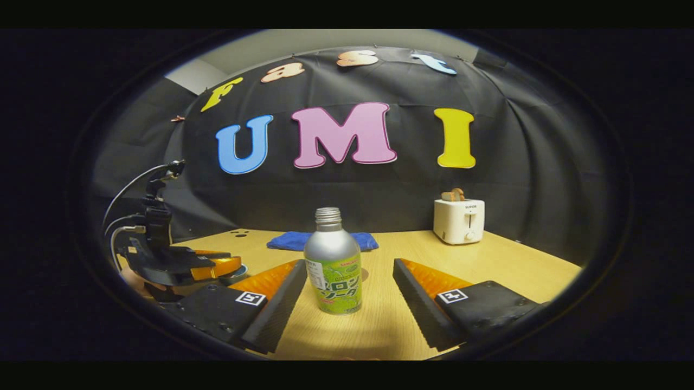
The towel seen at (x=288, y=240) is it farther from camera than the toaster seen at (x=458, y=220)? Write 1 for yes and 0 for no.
1
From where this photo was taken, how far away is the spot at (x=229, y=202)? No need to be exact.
Approximately 0.65 m
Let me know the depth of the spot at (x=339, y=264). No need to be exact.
Approximately 0.17 m
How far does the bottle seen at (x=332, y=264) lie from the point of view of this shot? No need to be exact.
Approximately 0.16 m
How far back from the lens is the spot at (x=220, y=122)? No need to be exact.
Approximately 0.54 m
